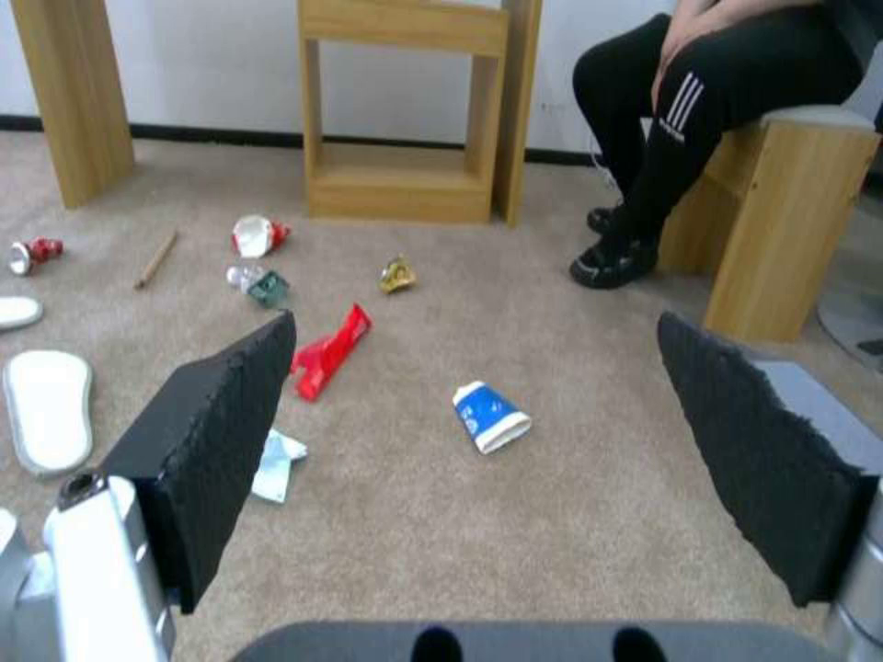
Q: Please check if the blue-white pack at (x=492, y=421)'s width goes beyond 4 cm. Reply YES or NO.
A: YES
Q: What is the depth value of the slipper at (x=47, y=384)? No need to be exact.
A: About 71 cm
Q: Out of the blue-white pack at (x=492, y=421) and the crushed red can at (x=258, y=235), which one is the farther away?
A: The crushed red can
